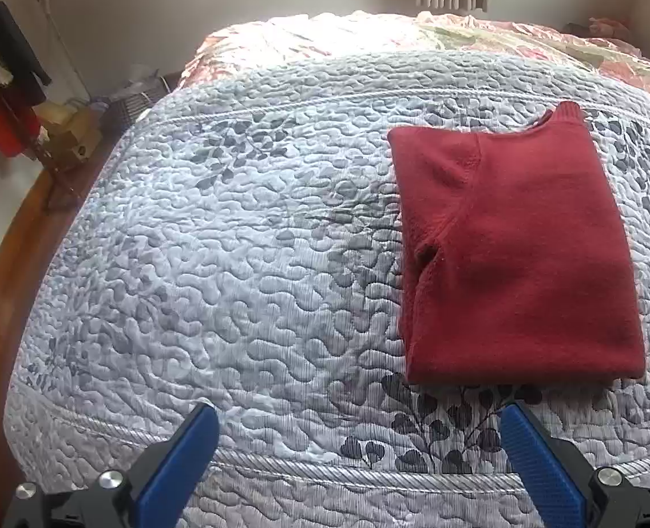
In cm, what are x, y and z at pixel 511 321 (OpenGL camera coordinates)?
(13.0, -3.8, -21.9)

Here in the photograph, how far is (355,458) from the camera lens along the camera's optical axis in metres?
0.233

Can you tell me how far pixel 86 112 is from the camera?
1.843 meters

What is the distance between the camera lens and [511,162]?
0.918 ft

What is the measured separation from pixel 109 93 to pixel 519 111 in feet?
8.215

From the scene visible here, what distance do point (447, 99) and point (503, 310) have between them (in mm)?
299

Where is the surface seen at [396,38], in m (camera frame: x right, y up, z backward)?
(0.224, 0.795, -1.026)

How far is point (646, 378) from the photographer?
195mm

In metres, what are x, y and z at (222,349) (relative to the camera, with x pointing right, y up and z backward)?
(-0.093, -0.075, -0.299)

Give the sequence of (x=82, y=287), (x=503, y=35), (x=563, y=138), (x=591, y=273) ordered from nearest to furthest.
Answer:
(x=591, y=273), (x=563, y=138), (x=82, y=287), (x=503, y=35)

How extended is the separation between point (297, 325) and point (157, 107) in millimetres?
562

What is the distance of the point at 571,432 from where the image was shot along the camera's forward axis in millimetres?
195

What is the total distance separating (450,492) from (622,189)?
364 mm

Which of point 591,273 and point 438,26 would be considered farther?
point 438,26

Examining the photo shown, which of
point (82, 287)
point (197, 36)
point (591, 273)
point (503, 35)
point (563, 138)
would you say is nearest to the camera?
point (591, 273)

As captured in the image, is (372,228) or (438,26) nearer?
(372,228)

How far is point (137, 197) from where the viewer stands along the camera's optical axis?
0.446 metres

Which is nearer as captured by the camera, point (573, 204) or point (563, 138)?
point (573, 204)

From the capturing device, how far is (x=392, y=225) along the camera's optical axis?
0.348 meters

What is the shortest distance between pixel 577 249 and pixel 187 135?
54.5 centimetres

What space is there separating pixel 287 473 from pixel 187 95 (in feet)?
2.105

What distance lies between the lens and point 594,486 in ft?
0.176

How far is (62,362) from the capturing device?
0.337 meters
